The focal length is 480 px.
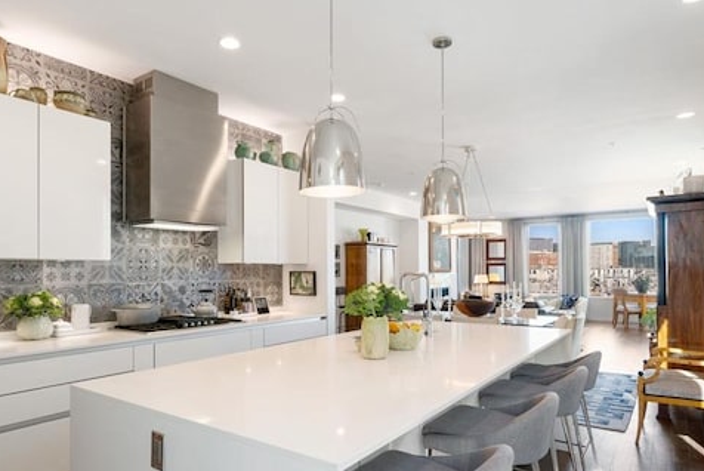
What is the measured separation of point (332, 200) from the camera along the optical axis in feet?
16.8

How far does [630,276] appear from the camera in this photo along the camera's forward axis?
10793 mm

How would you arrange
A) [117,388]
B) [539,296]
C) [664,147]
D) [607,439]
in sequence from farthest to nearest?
[539,296]
[664,147]
[607,439]
[117,388]

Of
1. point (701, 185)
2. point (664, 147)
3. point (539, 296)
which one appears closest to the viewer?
point (701, 185)

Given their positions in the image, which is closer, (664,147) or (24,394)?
(24,394)

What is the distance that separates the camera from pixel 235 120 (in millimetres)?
4729

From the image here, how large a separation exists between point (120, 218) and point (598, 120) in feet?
14.2

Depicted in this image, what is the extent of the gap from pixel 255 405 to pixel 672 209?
156 inches

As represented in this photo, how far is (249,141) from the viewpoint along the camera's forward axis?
4897 mm

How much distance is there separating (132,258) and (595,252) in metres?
10.3

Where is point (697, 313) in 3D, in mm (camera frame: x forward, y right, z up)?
(3917, 2759, -628)

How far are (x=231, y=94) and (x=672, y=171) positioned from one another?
6335 millimetres

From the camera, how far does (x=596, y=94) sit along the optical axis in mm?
4041

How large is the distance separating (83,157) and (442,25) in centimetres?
238

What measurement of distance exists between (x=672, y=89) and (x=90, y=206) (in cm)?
442

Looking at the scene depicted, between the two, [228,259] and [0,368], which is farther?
[228,259]

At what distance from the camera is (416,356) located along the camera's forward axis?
92.3 inches

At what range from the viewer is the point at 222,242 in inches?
173

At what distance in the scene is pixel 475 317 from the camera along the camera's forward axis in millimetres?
5161

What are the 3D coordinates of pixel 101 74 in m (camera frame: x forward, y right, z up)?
(3.60, -1.85, 1.17)

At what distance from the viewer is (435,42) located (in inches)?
122

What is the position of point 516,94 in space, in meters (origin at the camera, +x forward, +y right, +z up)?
(4.03, 1.33, 1.13)
